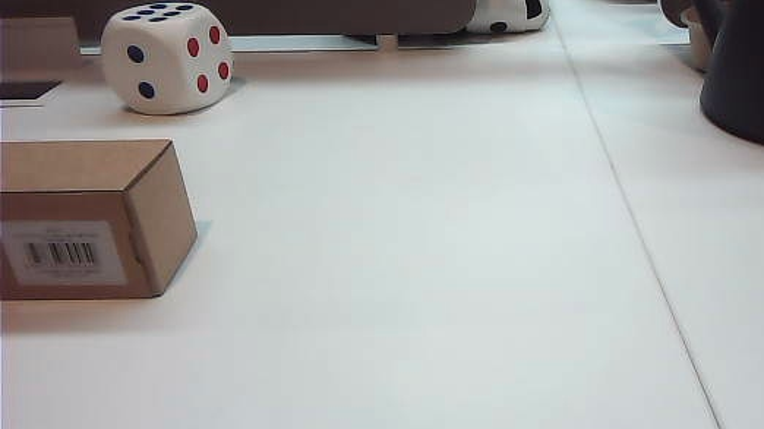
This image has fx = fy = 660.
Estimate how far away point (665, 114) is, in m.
0.58
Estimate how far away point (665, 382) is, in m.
0.31
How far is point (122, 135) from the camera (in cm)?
56.4
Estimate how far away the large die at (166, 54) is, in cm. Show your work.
Real size ≈ 10.3 cm
Opposite edges: (166, 3), (166, 113)
Apparent size = 113 − 3 = 110 px
Distance = focal length × real size ÷ apparent size = 660 × 10.3 ÷ 110 = 61.8 cm
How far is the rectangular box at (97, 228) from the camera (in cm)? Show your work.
Real size ≈ 9.0 cm
Opposite edges: (96, 141), (98, 298)
Apparent size = √((98 − 96)² + (298 − 141)²) = 157 px
Distance = focal length × real size ÷ apparent size = 660 × 9.0 ÷ 157 = 37.8 cm
